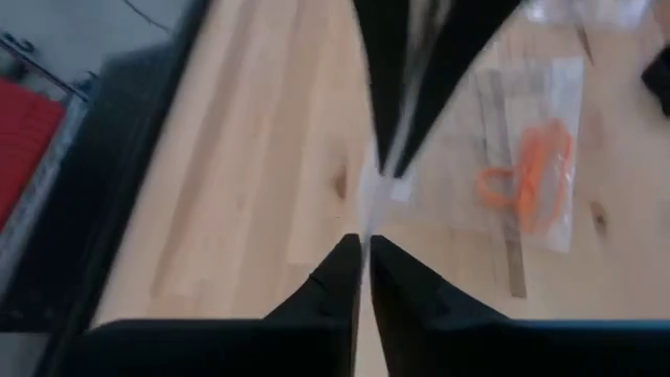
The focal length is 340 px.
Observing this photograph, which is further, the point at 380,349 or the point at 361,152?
the point at 361,152

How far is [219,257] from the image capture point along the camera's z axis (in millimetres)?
300

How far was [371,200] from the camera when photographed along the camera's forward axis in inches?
11.09

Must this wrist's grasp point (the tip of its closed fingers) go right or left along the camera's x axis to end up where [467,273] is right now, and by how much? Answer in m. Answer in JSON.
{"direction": "right", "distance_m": 0.081}

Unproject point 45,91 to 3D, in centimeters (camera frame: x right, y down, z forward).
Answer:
(-88.4, -30.3, 101.4)

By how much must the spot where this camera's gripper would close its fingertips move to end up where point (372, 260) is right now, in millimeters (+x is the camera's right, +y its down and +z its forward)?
(0, 0, -13)

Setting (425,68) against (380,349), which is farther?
(380,349)

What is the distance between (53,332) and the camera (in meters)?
0.294

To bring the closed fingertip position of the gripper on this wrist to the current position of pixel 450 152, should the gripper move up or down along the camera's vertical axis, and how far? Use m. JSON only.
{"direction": "up", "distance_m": 0.052}

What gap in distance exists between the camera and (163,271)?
0.310 metres

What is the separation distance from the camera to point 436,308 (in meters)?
0.061

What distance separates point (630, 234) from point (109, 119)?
2.693 feet

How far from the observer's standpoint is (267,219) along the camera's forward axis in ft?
0.992

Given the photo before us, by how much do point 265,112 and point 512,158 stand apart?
24.0 cm

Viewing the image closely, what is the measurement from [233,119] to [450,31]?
0.308 meters

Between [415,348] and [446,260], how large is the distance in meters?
0.192

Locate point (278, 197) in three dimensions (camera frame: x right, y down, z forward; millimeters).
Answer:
(-53, 5, 309)

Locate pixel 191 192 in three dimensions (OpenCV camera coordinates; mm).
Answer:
(-148, 0, 341)

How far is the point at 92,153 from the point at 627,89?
802mm

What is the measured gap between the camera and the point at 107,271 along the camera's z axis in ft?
1.057

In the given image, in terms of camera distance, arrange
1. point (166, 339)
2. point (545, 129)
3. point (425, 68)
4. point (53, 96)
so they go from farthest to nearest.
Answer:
1. point (53, 96)
2. point (545, 129)
3. point (425, 68)
4. point (166, 339)

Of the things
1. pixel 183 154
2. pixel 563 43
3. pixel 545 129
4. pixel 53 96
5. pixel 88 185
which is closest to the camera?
pixel 545 129

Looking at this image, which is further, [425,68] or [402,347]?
[425,68]

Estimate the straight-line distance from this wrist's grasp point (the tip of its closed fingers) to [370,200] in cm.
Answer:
17.4

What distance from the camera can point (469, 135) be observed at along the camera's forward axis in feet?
0.922

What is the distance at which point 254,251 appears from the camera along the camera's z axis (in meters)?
0.292

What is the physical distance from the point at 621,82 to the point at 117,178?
470mm
